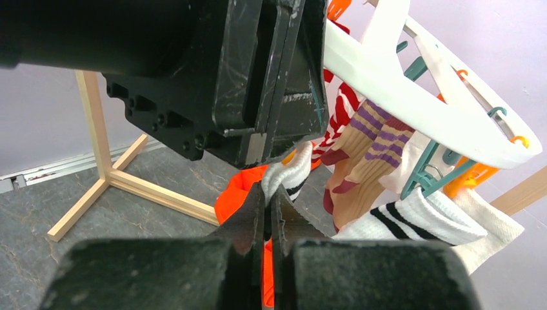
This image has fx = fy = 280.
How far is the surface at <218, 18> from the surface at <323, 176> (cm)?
It comes to 70.7 cm.
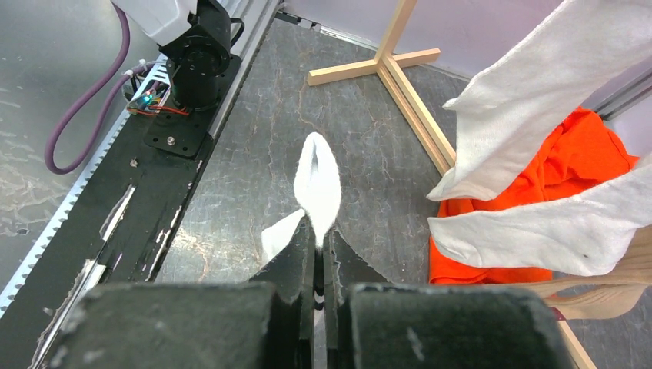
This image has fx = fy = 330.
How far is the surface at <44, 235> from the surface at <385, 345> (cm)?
It comes to 46.6 cm.
